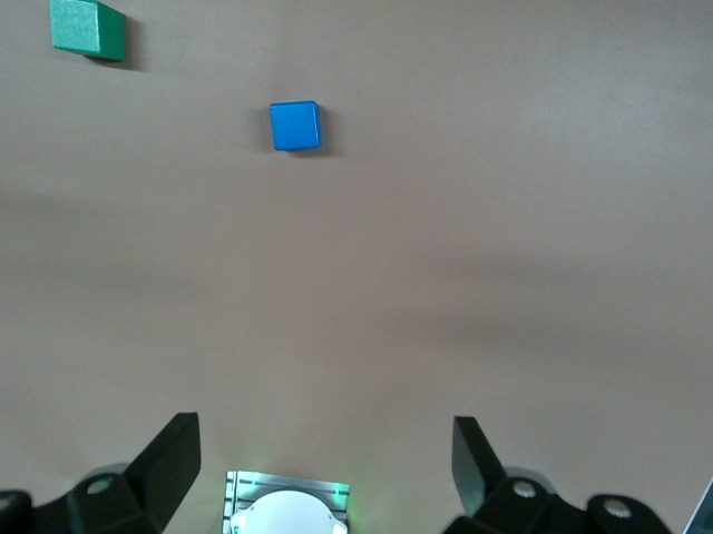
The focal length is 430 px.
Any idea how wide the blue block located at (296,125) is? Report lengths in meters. Probably around 0.054 meters.
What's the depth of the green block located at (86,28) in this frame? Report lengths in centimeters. The green block located at (86,28) sits about 44.0 centimeters away.
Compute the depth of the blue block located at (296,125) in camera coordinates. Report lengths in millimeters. 472 millimeters.
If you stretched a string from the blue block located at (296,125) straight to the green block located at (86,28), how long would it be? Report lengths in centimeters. Roughly 23.3 centimeters in a straight line.
